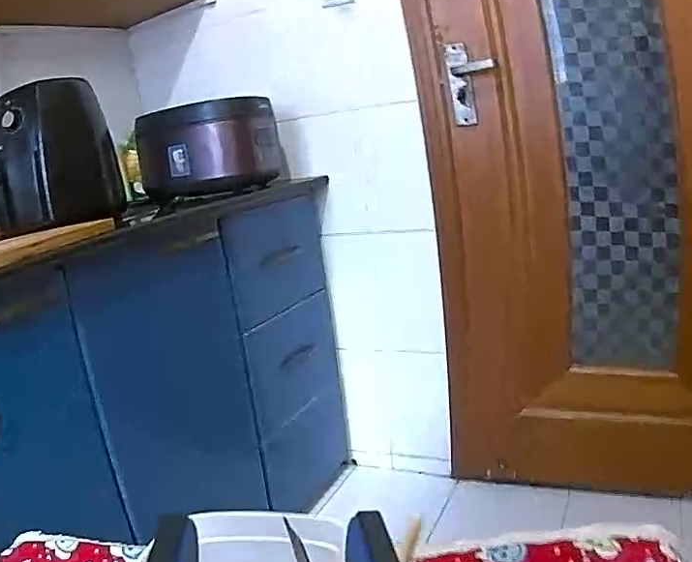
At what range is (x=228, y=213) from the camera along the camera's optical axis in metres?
1.105

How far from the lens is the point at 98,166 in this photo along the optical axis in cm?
101.7

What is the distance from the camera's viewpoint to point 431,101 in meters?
1.248

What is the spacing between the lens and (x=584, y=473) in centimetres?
130.9

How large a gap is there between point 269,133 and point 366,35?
32.8cm

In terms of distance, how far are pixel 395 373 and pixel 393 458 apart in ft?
0.819

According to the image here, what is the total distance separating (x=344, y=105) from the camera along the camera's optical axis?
136.1 centimetres

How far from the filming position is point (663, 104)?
106.3 centimetres

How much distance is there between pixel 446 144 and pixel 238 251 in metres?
0.505

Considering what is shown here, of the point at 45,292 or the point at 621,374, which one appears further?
the point at 621,374

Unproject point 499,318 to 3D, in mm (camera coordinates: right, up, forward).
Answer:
(349, -78, 1313)

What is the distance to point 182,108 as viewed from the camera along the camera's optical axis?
3.825ft

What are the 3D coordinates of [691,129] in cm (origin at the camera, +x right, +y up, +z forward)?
(71.2, 33.6, 104.9)

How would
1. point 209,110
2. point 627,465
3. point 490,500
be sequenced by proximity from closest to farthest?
point 209,110
point 627,465
point 490,500

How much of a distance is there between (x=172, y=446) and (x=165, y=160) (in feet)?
1.974

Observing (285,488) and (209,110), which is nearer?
(209,110)

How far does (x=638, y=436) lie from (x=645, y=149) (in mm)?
638

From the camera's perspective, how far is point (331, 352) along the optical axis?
4.879ft

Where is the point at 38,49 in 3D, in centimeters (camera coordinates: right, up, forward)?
(-72.5, 60.4, 124.8)

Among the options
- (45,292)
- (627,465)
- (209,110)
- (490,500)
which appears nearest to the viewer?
(45,292)

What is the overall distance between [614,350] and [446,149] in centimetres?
57.1

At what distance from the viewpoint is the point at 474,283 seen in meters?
1.317

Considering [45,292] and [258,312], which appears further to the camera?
[258,312]
